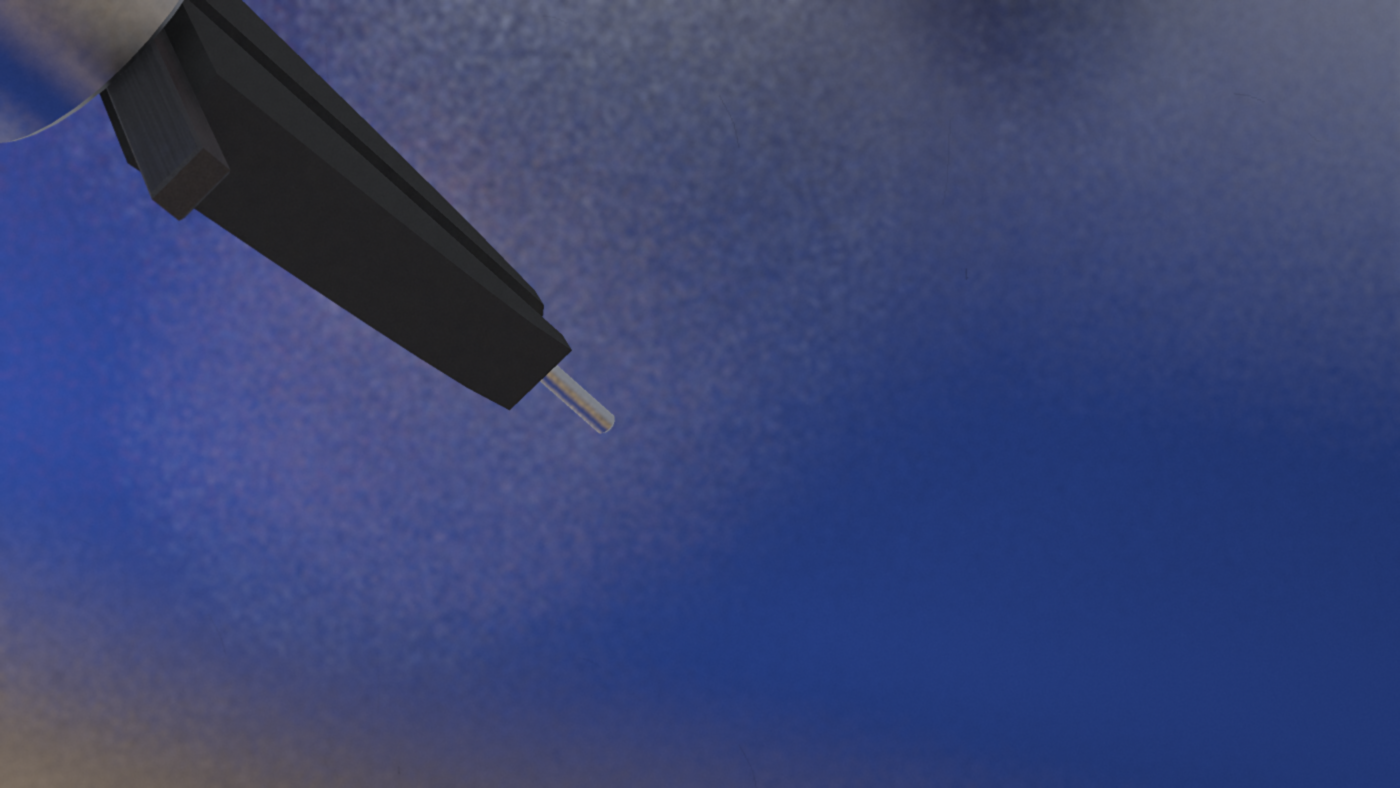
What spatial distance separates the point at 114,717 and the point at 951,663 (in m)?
0.253

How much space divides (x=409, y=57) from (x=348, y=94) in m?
0.020

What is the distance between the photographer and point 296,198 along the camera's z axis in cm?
41.0

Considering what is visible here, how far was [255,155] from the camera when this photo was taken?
0.401 metres

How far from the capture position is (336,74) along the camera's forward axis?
62.7cm

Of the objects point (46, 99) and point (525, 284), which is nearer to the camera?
point (46, 99)

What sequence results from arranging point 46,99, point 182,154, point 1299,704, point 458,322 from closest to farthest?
point 182,154, point 46,99, point 458,322, point 1299,704

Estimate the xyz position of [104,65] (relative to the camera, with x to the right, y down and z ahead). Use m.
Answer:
(-0.084, -0.046, 0.392)

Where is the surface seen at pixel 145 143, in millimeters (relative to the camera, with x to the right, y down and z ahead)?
(-75, -34, 377)

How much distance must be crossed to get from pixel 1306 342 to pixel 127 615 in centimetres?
33.2

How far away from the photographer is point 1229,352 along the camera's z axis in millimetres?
542

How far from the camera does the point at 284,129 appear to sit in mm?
401

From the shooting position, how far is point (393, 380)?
0.650 meters

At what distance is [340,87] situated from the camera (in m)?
0.628

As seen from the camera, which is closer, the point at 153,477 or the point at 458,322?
the point at 458,322

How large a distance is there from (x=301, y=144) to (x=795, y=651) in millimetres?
248

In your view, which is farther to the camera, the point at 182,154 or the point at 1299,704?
the point at 1299,704

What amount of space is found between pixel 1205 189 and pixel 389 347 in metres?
0.206

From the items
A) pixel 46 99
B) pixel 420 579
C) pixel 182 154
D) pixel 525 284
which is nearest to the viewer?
pixel 182 154

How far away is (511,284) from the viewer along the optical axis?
0.473 m

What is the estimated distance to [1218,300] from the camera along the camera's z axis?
1.769 ft

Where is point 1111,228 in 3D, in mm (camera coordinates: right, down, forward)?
(80, -32, 545)
